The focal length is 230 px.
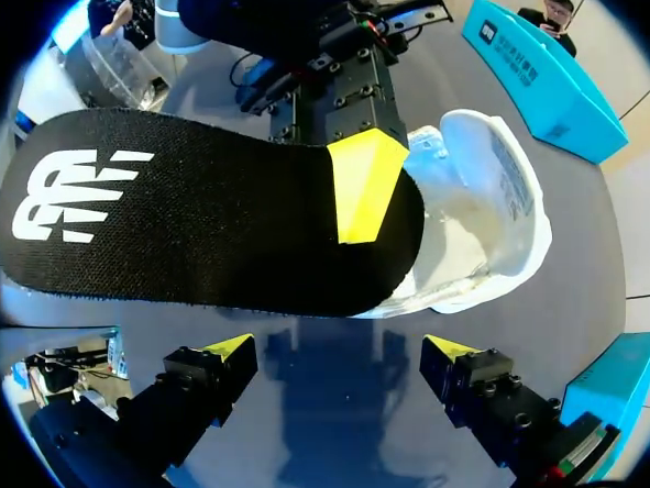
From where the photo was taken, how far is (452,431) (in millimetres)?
162

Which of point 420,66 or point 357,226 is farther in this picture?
point 420,66

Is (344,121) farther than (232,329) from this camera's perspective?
No

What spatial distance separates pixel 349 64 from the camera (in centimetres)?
7.8

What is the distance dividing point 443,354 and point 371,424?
0.545 feet

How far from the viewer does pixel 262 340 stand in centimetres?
20.1

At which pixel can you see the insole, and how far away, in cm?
[193,220], 4.9 cm

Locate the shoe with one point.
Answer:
[489,193]

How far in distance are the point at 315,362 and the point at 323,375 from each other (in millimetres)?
15

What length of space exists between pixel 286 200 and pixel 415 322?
7.12 inches

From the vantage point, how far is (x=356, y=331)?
197 mm

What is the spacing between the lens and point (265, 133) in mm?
250

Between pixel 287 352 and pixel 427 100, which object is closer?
pixel 287 352

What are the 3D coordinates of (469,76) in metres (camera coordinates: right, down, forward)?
(0.246, -0.303, 0.268)

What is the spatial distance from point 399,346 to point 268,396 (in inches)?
5.41

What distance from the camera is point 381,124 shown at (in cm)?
7.0

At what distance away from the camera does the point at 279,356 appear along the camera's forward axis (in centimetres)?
19.6

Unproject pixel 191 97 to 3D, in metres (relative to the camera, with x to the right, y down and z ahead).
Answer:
(-0.230, -0.251, 0.287)

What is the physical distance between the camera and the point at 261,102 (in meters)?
0.119
